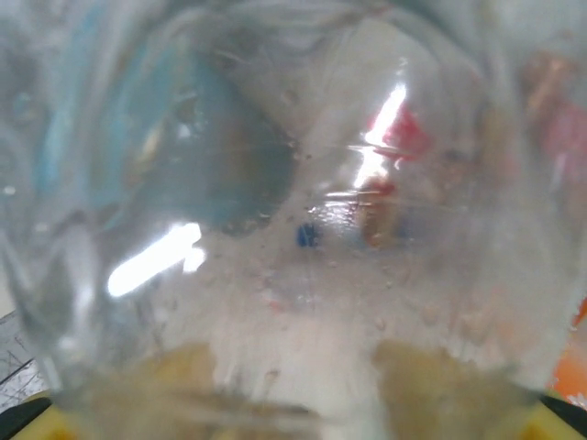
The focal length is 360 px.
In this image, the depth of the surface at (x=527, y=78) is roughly 9.7 inches.
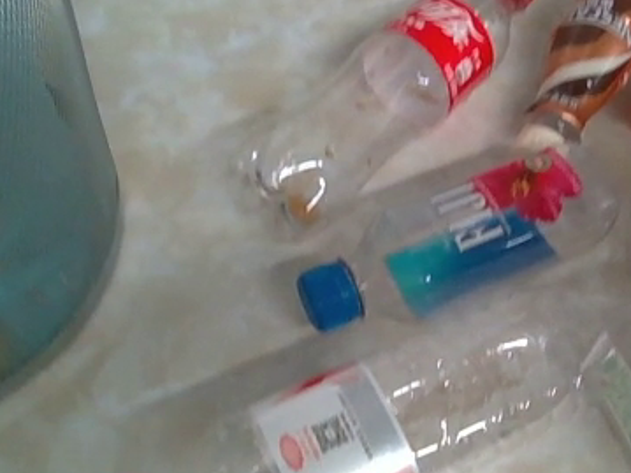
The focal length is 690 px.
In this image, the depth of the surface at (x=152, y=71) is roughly 17.2 inches.
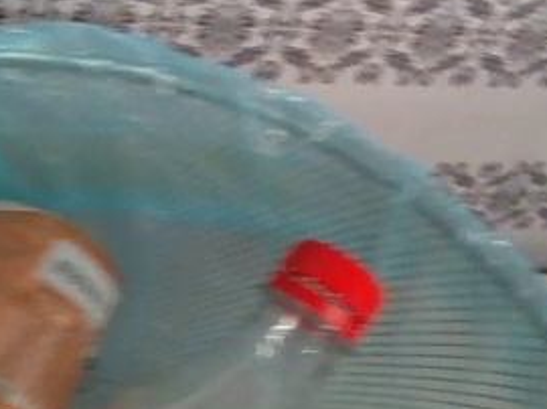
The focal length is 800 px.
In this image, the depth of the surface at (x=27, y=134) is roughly 8.9 inches.
